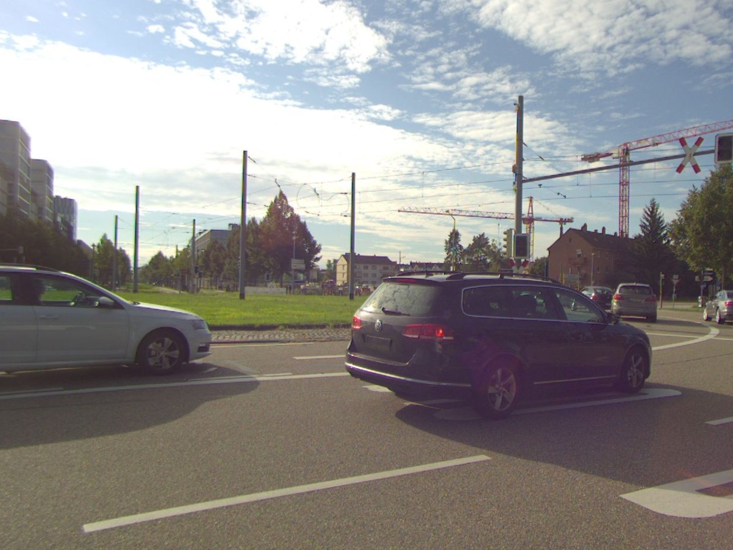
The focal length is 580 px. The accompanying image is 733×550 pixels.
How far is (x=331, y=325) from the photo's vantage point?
5434 mm

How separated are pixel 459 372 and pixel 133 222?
4750cm

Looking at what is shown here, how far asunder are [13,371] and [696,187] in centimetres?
5146

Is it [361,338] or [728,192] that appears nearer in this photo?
[361,338]

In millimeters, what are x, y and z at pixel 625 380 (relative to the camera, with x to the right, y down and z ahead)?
(3750, 1464, 8131)

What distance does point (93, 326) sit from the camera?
25.7ft

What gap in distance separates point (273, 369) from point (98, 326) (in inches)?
94.5

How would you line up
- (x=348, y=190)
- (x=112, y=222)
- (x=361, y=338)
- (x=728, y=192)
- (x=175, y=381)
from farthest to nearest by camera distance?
1. (x=112, y=222)
2. (x=728, y=192)
3. (x=348, y=190)
4. (x=175, y=381)
5. (x=361, y=338)

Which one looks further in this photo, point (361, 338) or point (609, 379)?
point (609, 379)

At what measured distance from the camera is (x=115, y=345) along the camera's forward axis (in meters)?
8.10

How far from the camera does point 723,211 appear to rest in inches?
1762

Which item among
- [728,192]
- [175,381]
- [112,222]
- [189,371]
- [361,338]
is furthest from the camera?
[112,222]

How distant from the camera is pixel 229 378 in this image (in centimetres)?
789

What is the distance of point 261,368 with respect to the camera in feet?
28.7

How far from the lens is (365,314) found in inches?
215

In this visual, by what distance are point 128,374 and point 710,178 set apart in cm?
5146

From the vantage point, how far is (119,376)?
7.94 m

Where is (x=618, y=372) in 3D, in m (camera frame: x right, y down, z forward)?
(3.33, 1.24, 7.45)

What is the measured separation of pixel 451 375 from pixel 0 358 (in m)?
5.51

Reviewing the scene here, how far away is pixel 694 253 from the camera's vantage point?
159 feet

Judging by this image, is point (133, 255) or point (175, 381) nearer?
point (175, 381)

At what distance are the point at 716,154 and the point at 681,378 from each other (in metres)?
14.5

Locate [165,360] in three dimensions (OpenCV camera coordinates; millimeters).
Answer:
(-3098, 1281, 9202)
